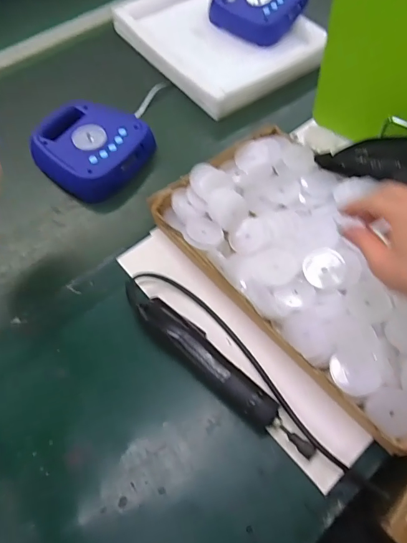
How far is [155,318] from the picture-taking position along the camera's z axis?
483mm

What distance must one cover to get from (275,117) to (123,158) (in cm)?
28.0

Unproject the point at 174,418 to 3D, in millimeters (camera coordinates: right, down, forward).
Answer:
(-33, 164, 459)

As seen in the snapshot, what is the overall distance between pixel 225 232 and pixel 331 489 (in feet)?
1.059

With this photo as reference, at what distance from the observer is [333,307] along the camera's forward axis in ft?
1.574

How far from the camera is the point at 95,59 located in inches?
33.17

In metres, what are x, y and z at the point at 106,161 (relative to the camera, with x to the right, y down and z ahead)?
(-0.147, -0.166, 0.611)

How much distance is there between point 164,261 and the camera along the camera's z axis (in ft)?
1.819

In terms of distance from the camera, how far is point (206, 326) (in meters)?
0.506

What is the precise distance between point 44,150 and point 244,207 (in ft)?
1.039

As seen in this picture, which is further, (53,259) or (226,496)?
(53,259)

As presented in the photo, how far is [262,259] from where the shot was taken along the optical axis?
1.701 ft

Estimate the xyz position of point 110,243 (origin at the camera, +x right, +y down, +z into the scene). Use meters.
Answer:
(-0.133, -0.041, 0.583)

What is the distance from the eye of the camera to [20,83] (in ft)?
2.649

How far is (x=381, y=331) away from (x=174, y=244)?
11.27 inches

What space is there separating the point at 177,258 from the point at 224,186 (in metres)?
0.123

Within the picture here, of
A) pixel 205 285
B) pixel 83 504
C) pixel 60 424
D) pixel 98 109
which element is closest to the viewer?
pixel 83 504

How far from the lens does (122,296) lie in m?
0.527

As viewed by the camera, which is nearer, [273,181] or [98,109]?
[273,181]

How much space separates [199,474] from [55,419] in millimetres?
170

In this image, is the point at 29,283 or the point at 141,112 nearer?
the point at 29,283

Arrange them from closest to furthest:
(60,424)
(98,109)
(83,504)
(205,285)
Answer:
(83,504), (60,424), (205,285), (98,109)

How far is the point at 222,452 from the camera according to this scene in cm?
43.9
